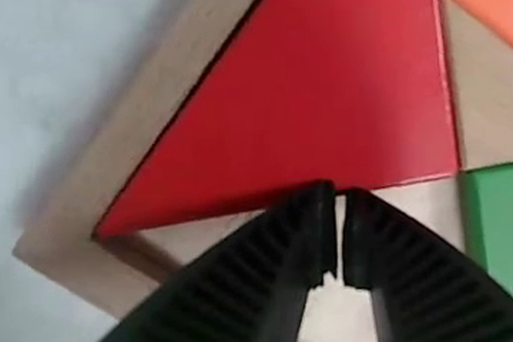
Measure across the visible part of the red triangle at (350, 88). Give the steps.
Real span ≈ 4.8 cm
Opposite edges: (251, 16), (457, 166)
Span in pixels = sqrt((457 - 251)^2 + (166 - 16)^2) = 255 px
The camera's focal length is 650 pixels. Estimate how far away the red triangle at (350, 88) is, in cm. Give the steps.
Distance = focal length * real span / span in pixels = 650 * 4.8 / 255 = 12.2 cm
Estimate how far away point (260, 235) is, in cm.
10.7
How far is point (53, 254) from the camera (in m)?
0.119
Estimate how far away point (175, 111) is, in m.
0.119
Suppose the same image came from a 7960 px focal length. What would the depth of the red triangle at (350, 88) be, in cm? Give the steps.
Distance = focal length * real span / span in pixels = 7960 * 4.8 / 255 = 149.8 cm
